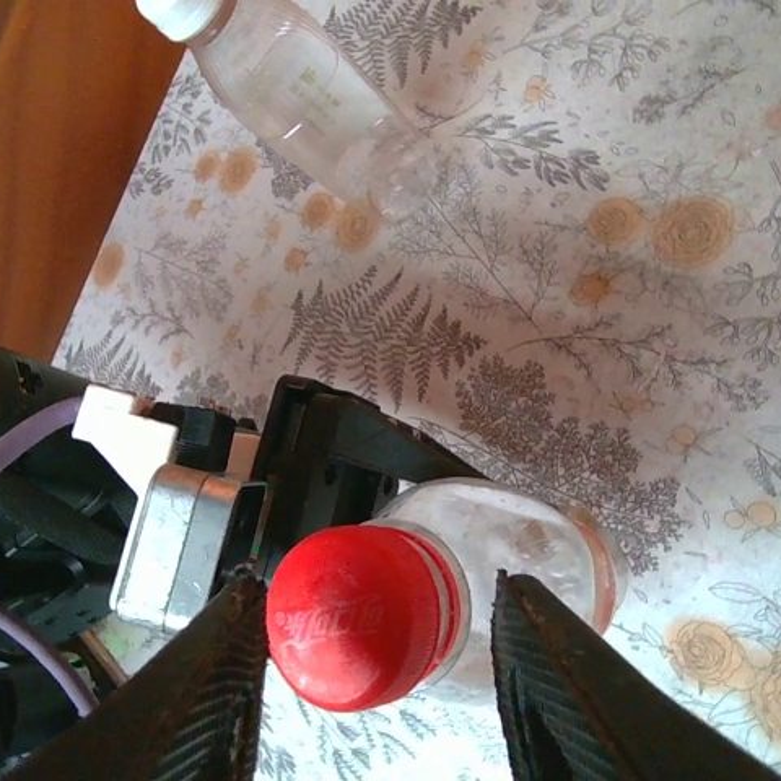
- To bring the camera into contact with one of the red cap seen at x=362, y=601 or the slim bottle seen at x=272, y=65, which needs more travel?
A) the slim bottle
B) the red cap
- A) the slim bottle
- If y counts upward from the bottom of the image, does max(y of the red cap seen at x=362, y=601, y of the slim bottle seen at x=272, y=65) equal the y of the red cap seen at x=362, y=601?
A) yes
B) no
- B) no
- Is the gripper's left side, from the camera's view, the side facing the slim bottle seen at x=272, y=65?
A) yes
B) no
- A) yes
